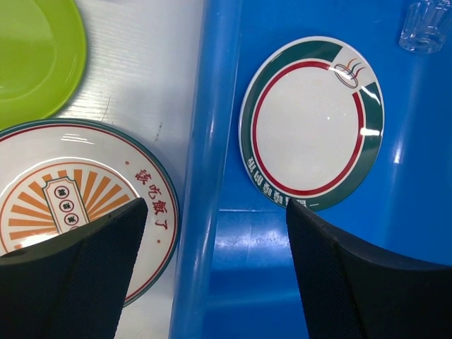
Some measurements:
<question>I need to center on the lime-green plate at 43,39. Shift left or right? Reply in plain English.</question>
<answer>Relative to my fingers, the lime-green plate at 43,39 is on my left.</answer>
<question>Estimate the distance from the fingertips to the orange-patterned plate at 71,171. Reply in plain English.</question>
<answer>Distance from the fingertips to the orange-patterned plate at 71,171: 178 mm.</answer>
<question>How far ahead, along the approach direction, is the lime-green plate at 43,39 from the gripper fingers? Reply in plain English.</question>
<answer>The remaining forward travel before the fingers are even with the lime-green plate at 43,39 is 153 mm.</answer>
